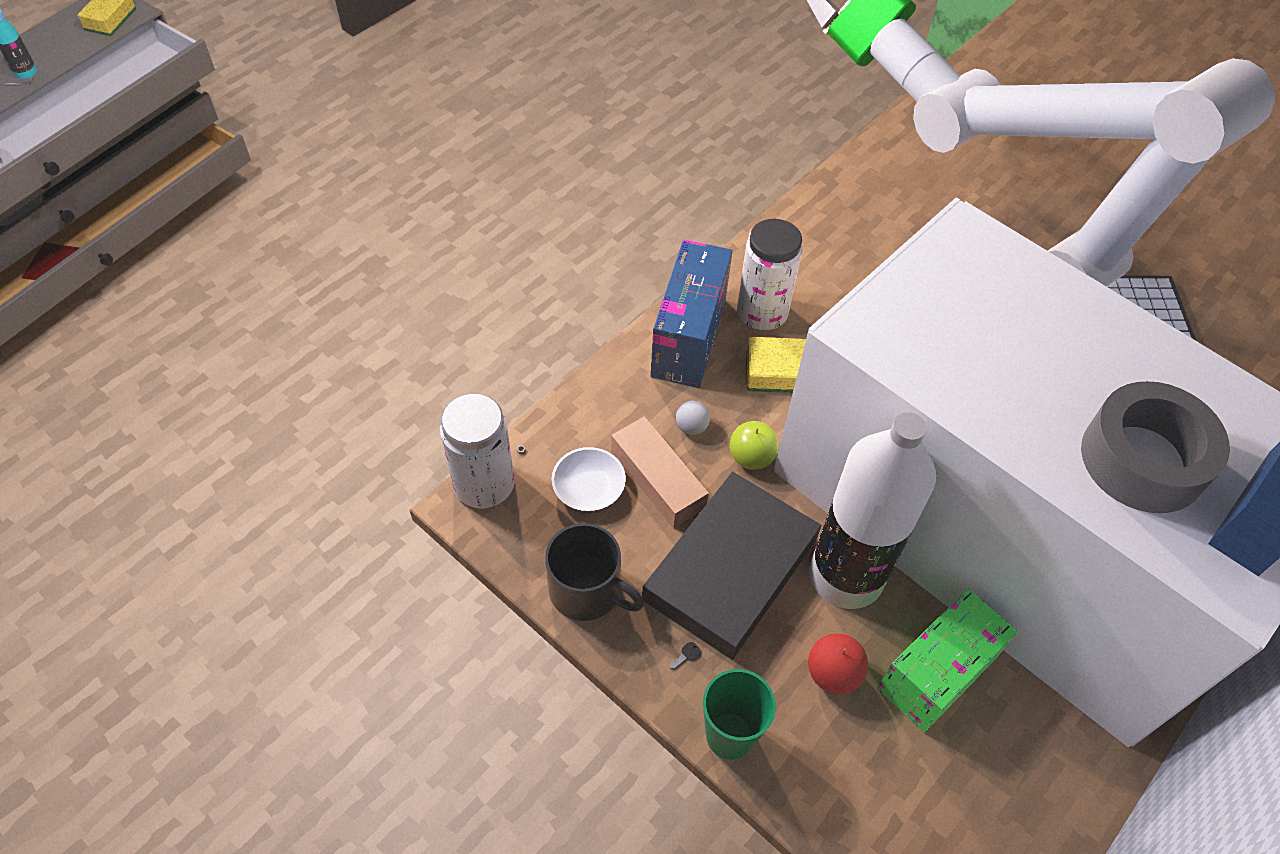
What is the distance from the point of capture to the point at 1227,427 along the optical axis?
3.410 ft

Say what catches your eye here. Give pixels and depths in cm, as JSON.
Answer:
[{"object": "block", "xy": [659, 472], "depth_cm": 127.2}]

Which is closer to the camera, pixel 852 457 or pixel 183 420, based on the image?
pixel 852 457

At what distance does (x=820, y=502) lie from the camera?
1285mm

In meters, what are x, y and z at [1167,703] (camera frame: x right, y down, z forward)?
(0.516, 0.270, 1.046)

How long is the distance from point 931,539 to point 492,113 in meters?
2.09

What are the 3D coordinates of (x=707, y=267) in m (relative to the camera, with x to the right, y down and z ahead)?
(0.086, -0.204, 1.368)

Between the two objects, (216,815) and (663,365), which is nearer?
(663,365)

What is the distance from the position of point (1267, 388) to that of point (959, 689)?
429 millimetres

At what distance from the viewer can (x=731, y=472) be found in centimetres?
127.4

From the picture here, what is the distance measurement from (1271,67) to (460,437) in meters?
1.52

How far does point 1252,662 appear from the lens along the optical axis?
3.546ft

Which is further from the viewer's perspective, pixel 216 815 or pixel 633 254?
pixel 633 254

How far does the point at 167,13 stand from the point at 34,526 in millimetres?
1674

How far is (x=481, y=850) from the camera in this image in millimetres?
1835

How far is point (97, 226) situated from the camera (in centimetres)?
248.5

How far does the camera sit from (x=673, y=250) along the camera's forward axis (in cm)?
261.7

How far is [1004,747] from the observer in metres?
1.14
